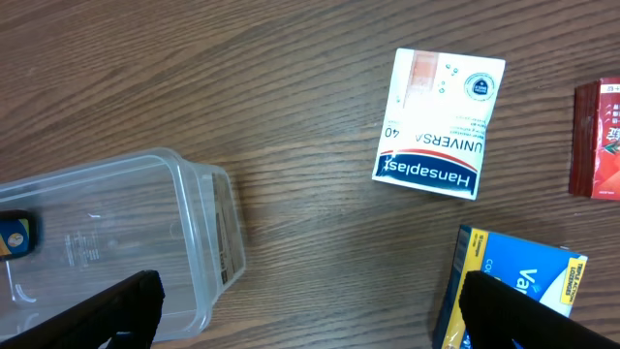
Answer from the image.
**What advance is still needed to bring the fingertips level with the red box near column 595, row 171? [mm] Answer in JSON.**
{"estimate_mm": 137}

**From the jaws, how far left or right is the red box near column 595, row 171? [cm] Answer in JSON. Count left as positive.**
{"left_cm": -20.9}

